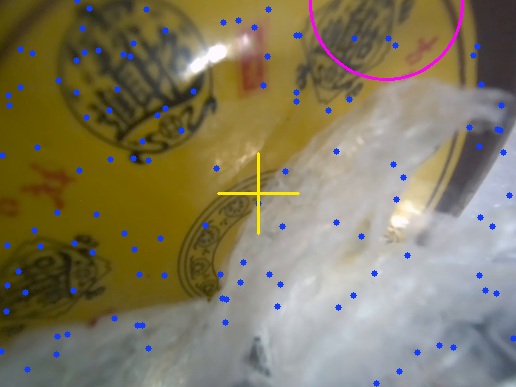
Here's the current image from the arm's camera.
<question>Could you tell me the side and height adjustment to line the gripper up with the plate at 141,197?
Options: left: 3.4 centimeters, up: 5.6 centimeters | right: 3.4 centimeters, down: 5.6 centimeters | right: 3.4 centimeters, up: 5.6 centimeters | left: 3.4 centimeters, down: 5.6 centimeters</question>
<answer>left: 3.4 centimeters, up: 5.6 centimeters</answer>
